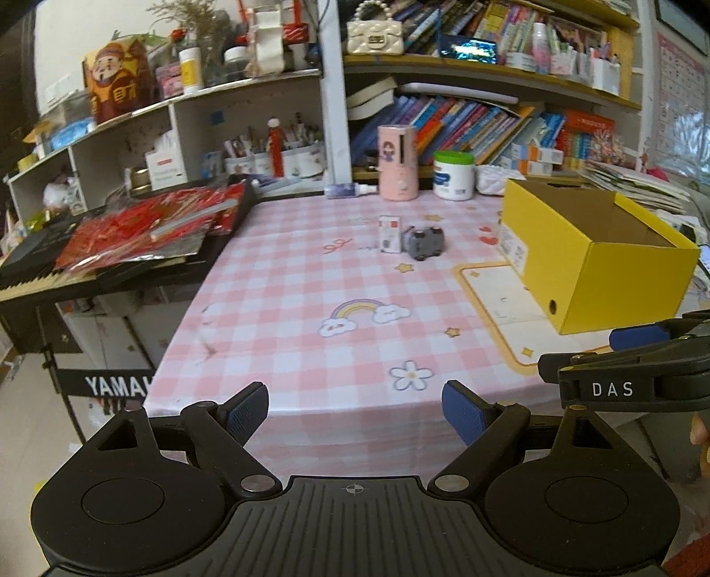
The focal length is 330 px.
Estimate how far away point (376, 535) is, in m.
0.046
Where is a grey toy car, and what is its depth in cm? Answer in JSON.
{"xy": [424, 242], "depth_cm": 46.7}
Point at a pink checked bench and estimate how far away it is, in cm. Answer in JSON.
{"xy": [283, 311], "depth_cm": 39.9}
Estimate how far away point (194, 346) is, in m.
0.354
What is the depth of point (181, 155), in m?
0.729
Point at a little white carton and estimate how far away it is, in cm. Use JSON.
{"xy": [390, 233], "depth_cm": 48.4}
